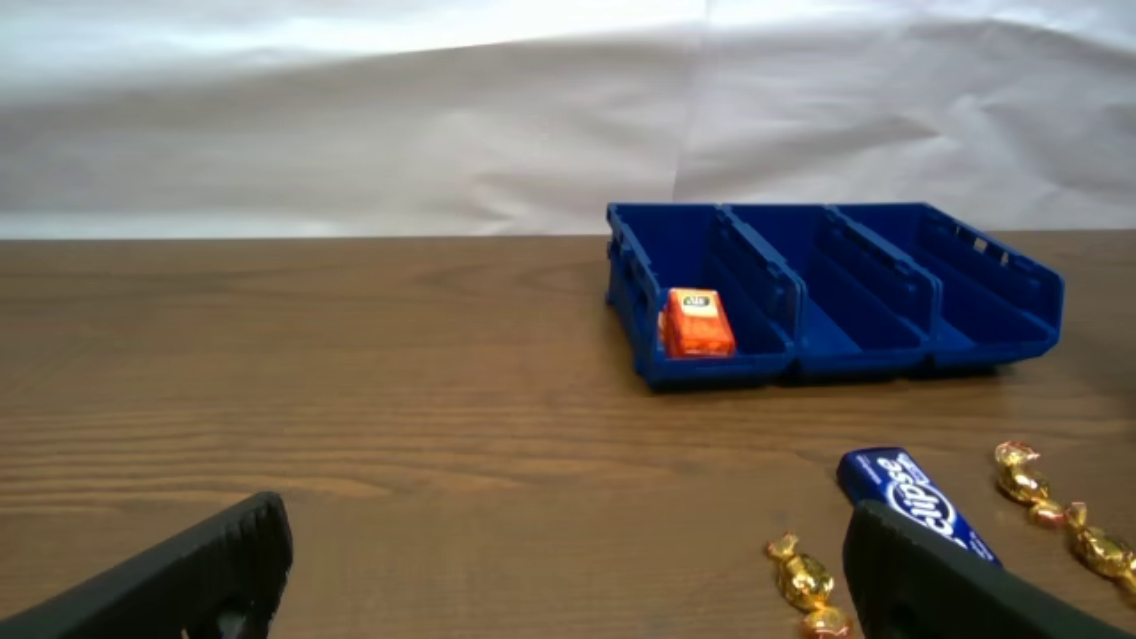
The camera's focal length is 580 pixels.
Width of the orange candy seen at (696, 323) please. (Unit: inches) Somewhere near 1.8 inches.
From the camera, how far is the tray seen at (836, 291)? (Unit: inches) 18.7 inches or so.
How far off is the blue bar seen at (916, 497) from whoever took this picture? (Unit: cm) Maybe 29.0 centimeters.
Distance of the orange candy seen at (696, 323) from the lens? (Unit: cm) Depth: 39.2 centimeters.
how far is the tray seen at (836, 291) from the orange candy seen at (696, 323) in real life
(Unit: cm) roughly 16.3 centimeters
